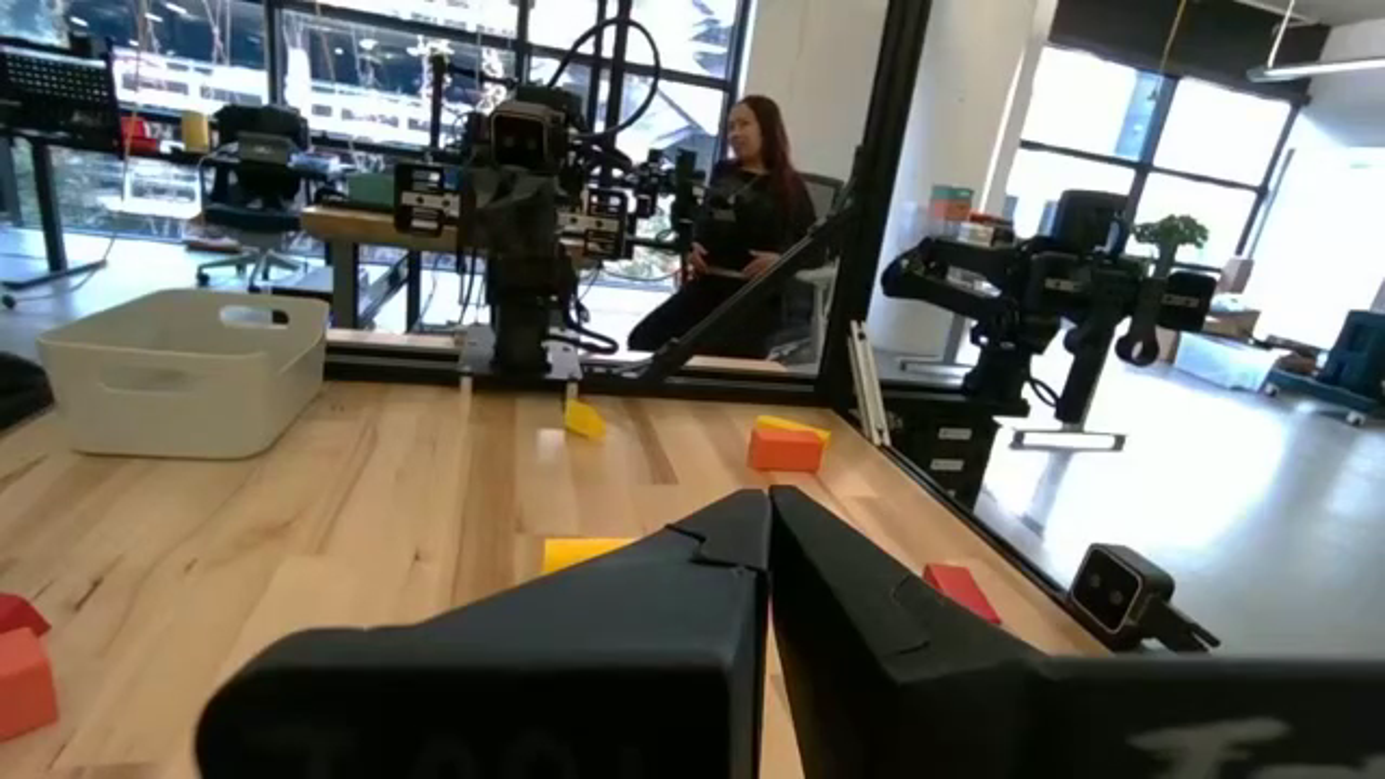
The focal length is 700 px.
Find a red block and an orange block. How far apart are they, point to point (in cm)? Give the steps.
Red block: at (11, 604), depth ≈ 31.2 cm
Orange block: at (786, 451), depth ≈ 64.4 cm
Difference in the image plane ≈ 39.0 cm
Depth difference = 64.4 - 31.2 = 33.2 cm
Distance = sqrt(difference in the image plane^2 + depth difference^2) = sqrt(39.0^2 + 33.2^2) = 51.2 cm
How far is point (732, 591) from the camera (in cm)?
6.9
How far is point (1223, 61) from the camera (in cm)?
468.2
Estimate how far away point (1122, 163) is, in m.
4.798
